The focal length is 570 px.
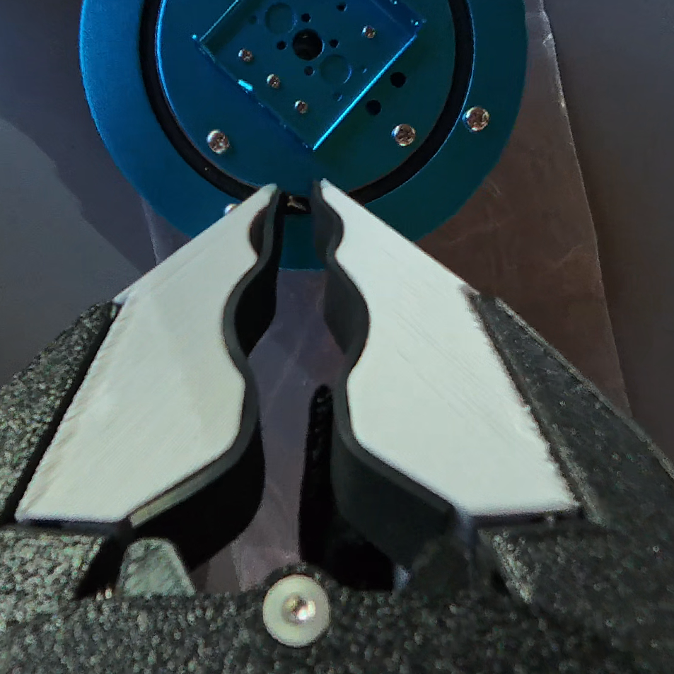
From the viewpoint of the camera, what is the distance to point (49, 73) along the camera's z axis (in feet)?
0.67

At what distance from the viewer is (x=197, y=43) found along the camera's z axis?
136 millimetres

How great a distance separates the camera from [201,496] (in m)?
0.07

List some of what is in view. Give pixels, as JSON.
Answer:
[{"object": "small screw", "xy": [293, 204]}]

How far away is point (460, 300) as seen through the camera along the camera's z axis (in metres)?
0.10

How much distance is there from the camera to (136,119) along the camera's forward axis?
0.14 m

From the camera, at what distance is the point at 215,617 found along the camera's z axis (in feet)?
0.18

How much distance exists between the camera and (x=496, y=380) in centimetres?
8.3

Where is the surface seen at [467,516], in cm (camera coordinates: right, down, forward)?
(1.4, 1.9, 6.8)

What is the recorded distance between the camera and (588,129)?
0.23 m
